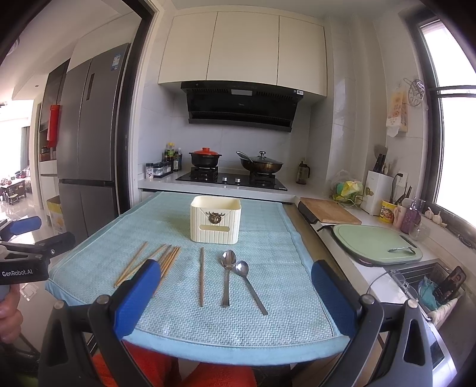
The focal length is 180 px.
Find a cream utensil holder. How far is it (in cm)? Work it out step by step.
Location: (215, 216)
Opposite edges: (190, 218), (239, 221)
Size in the image = √((239 - 190)² + (221 - 218)²) = 49 px
Real size ≈ 15.7 cm
Depth = focal length · real size / size in the image = 180 · 15.7 / 49 = 57.7 cm
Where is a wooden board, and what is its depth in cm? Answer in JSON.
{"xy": [327, 211], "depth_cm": 77.0}
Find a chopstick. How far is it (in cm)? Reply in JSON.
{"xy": [134, 257], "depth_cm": 46.4}
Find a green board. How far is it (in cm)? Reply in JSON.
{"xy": [369, 243], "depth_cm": 49.0}
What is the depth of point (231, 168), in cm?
162.6
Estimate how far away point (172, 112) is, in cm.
146.2
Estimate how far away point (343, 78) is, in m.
0.879
